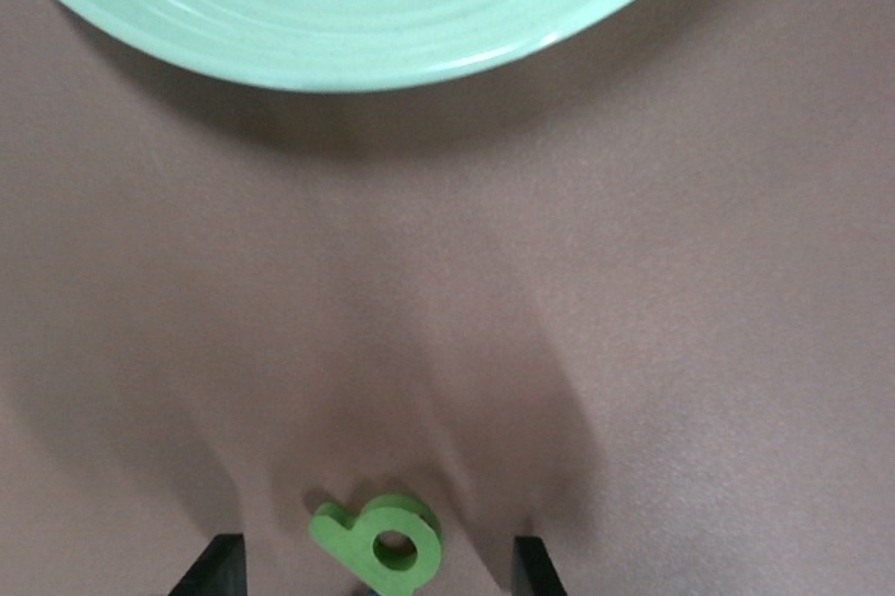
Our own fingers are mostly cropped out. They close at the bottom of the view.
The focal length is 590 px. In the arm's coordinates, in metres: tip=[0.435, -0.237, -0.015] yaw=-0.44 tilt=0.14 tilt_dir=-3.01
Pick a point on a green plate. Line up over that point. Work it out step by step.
Green plate: pixel (304, 40)
Going straight down, the gripper lands at: (377, 580)
Error right in the picture ≈ -0.005 m
Error up in the picture ≈ 0.133 m
Picture right, in the arm's axes = (cos(yaw), sin(yaw)) = (cos(-0.44), sin(-0.44)) = (0.905, -0.426)
Picture up, in the arm's axes = (-sin(yaw), cos(yaw)) = (0.426, 0.905)
Move = error right · picture right + error up · picture up = -0.005 · (0.905, -0.426) + 0.133 · (0.426, 0.905) = (0.052, 0.122) m
New position = tip + move = (0.435, -0.237) + (0.052, 0.122) = (0.487, -0.115) m
Length of the move = √(0.052² + 0.122²) = 0.133 m
Already lined up (within 0.02 m)? 0.133 ≥ 0.02, so no
